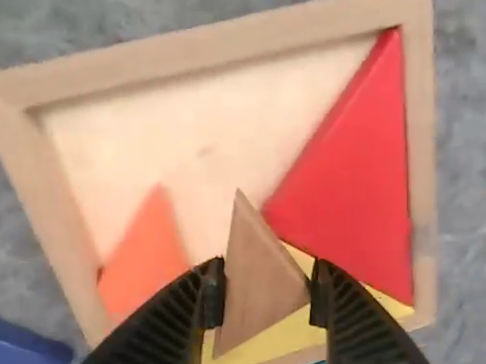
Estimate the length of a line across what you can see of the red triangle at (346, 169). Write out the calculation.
Actual size ≈ 3.9 cm
Endpoints: (287, 172), (407, 166)
Size in pixels = √((407 − 287)² + (172 − 166)²) = 120 px
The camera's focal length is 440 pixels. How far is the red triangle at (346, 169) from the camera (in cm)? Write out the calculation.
Depth = focal length × actual size ÷ size in pixels = 440 × 3.9 ÷ 120 = 14.3 cm
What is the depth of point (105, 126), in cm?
12.2
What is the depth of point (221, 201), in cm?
13.9
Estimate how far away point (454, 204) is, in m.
0.16
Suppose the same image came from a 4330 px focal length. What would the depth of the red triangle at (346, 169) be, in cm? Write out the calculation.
Depth = focal length × actual size ÷ size in pixels = 4330 × 3.9 ÷ 120 = 140.7 cm
